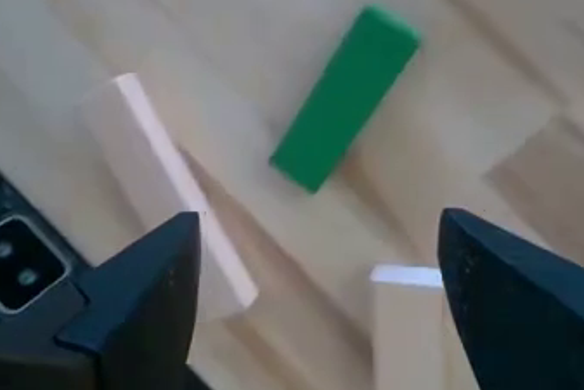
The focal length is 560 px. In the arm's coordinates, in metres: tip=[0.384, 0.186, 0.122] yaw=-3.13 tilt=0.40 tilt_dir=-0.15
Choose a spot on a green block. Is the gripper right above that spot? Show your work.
Green block: at (343, 99)
Where the gripper would land: (422, 98)
Error right in the picture ≈ -0.028 m
Error up in the picture ≈ 0.000 m
Picture right, in the arm's axes = (cos(yaw), sin(yaw)) = (cos(-3.13), sin(-3.13)) = (-1.000, -0.012)
Picture up, in the arm's axes = (-sin(yaw), cos(yaw)) = (0.012, -1.000)
Move = error right × picture right + error up × picture up = -0.028 × (-1.000, -0.012) + 0.000 × (0.012, -1.000) = (0.028, 0.000) m
Target = tip + move = (0.384, 0.186) + (0.028, 0.000) = (0.412, 0.186) m
Distance to move = √(0.028² + 0.000²) = 0.028 m
Lined up (within 0.02 m)? 0.028 ≥ 0.02, so no
